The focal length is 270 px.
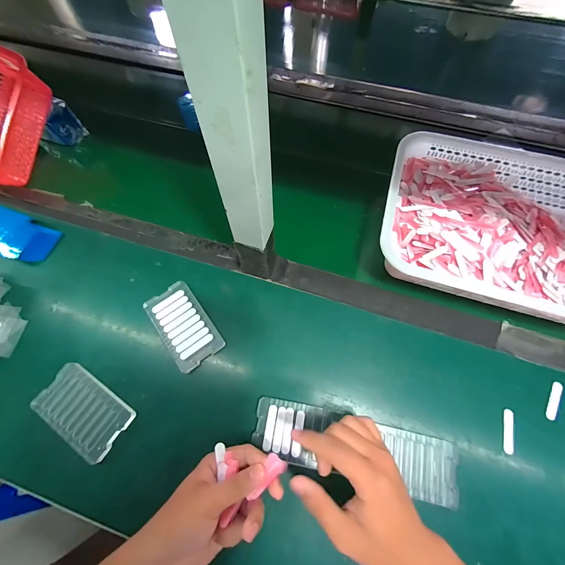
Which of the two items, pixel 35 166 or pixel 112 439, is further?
pixel 35 166

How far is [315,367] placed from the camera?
1.228 ft

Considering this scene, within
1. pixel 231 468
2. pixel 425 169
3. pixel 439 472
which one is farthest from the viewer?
pixel 425 169

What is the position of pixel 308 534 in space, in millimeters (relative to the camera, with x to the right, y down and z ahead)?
(30, 290, 308)

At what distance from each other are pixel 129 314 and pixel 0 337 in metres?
0.182

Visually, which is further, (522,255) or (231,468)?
(522,255)

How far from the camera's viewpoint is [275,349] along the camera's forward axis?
1.250 ft

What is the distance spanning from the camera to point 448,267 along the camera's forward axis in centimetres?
36.9

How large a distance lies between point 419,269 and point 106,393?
45.3 cm

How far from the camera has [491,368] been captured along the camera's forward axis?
1.215 ft

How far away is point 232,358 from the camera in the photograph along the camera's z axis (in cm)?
37.9

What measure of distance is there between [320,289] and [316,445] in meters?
0.218

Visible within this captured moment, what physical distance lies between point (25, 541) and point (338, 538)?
1.247 m

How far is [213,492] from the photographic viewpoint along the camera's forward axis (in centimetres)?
25.5

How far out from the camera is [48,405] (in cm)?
35.0

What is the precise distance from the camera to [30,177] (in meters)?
0.513

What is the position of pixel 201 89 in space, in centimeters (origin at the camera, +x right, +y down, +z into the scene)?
(-5.2, -12.5, 17.3)

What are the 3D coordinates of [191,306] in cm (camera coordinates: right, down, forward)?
(-13.5, 3.5, 39.9)

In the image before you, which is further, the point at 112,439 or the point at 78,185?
the point at 78,185

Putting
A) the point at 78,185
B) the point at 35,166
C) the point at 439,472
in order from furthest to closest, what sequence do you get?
the point at 78,185, the point at 35,166, the point at 439,472

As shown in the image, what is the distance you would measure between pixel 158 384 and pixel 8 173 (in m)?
0.469

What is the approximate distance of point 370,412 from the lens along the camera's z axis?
353 millimetres

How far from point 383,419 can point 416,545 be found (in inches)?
5.08
